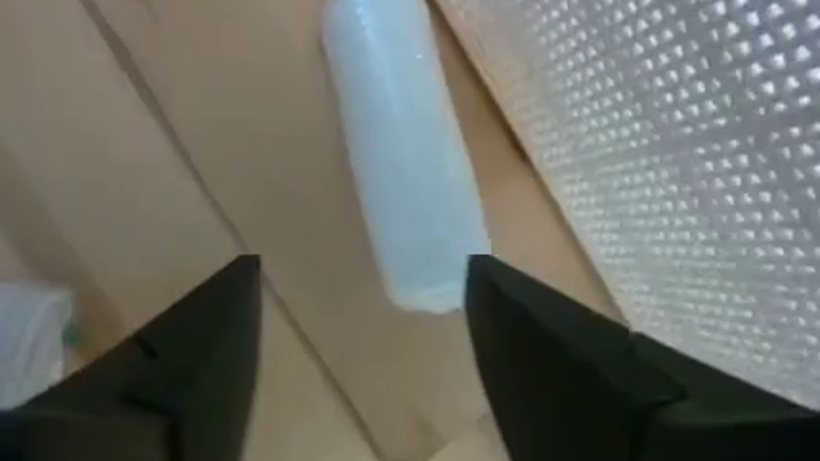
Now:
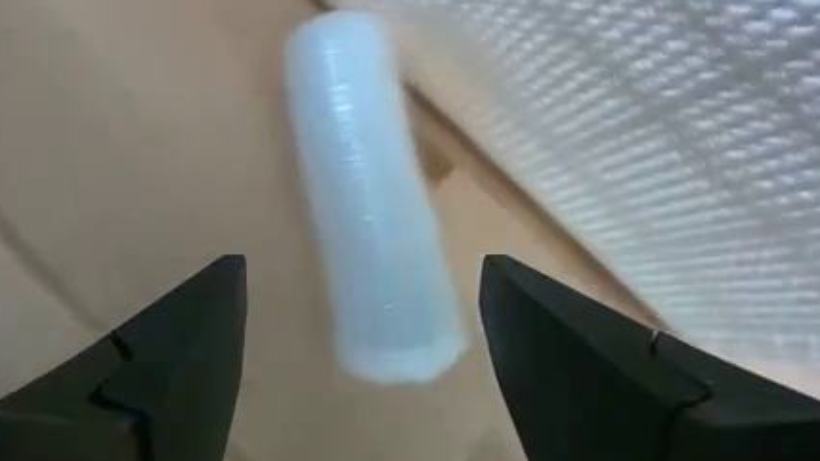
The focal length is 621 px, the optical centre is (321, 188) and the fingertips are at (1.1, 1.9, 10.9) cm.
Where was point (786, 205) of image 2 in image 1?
[761, 257]
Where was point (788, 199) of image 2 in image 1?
[764, 252]
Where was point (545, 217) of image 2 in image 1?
[561, 218]
